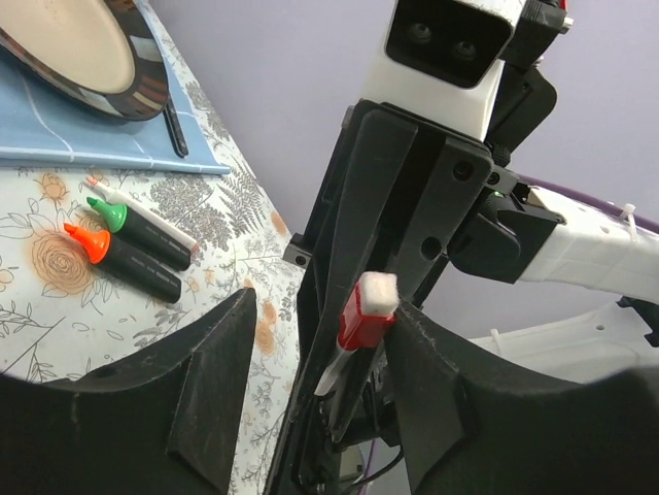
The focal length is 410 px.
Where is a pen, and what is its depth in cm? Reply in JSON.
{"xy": [110, 195], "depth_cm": 30.4}
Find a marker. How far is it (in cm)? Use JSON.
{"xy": [115, 257], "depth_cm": 27.4}
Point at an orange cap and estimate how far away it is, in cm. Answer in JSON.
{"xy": [95, 242], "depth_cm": 26.6}
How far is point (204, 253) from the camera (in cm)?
39.8
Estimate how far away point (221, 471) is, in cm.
10.3
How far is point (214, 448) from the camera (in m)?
0.10
